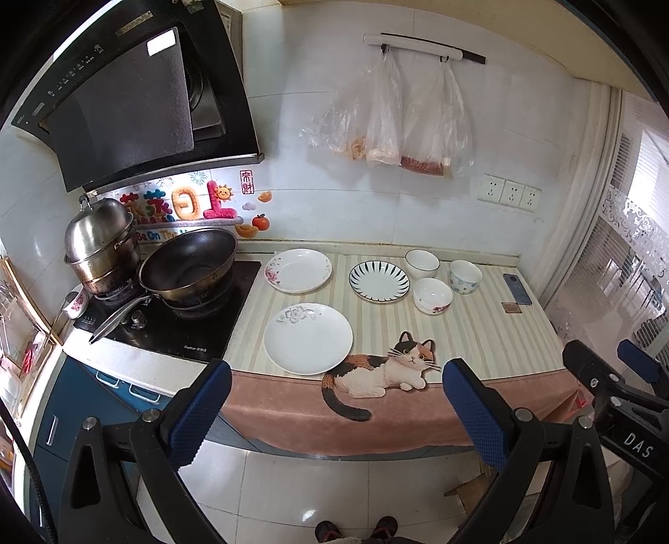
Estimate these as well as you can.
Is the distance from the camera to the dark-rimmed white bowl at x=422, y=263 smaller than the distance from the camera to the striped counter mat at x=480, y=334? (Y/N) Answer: N
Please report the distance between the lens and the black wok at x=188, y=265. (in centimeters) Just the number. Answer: 72.0
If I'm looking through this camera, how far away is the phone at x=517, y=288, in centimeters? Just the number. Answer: 78.2
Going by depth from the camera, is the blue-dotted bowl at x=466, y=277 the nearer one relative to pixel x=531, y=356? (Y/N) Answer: N
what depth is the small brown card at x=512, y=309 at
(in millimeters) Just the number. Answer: 709
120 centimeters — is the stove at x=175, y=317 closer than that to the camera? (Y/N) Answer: Y
